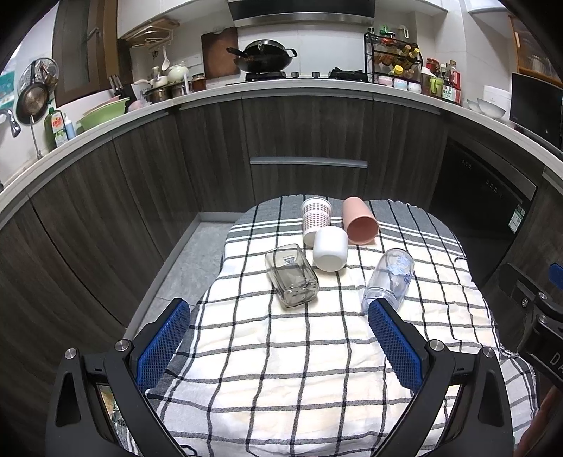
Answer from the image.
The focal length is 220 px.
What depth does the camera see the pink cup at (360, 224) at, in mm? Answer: ~464 millimetres
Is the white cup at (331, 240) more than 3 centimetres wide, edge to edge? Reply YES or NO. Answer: YES
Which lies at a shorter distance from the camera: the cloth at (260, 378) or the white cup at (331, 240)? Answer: The cloth
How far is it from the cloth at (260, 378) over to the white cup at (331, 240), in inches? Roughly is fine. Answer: ~10 inches
